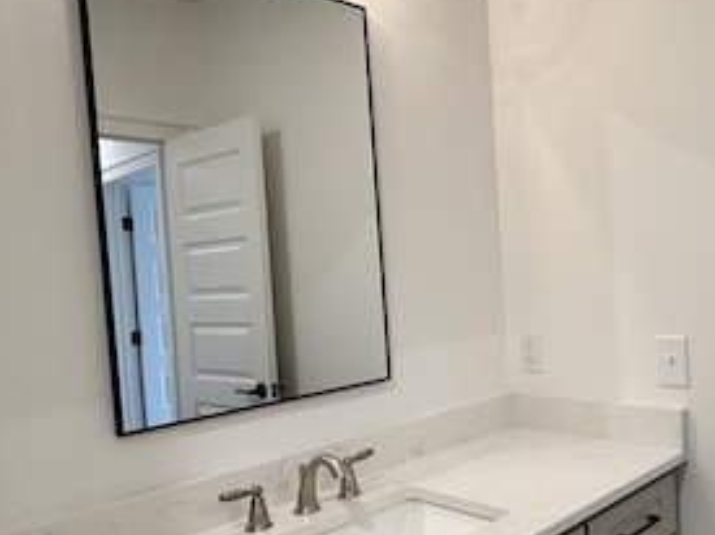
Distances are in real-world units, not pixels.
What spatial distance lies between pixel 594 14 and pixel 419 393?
3.55 ft

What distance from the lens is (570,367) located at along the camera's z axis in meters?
1.84

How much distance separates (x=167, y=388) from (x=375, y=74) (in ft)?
2.90

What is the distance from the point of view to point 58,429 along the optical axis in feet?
4.40

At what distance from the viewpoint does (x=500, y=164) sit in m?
2.01

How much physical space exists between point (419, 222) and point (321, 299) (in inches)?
14.0

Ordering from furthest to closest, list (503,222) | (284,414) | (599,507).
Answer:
(503,222)
(284,414)
(599,507)

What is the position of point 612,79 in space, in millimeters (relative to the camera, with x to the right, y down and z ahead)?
(653, -482, 1699)

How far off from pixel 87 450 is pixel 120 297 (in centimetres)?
27

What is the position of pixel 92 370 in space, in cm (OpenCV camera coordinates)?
(-44, 18, 137)

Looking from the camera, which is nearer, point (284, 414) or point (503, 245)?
point (284, 414)

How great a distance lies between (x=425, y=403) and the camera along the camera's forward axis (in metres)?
1.83

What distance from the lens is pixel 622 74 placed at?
1.67 metres

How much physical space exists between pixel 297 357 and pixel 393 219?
0.43 m

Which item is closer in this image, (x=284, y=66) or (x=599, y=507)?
(x=599, y=507)

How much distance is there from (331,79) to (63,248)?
2.25 feet

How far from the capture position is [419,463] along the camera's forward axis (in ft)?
5.69

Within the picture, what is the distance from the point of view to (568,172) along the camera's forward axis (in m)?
1.82

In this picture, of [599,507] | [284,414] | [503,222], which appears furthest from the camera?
[503,222]

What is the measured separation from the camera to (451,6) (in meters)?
1.93

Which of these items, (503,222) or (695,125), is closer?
(695,125)

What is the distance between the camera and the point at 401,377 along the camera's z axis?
5.86 feet

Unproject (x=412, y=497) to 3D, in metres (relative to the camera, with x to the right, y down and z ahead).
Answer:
(0.13, 0.51, 1.55)
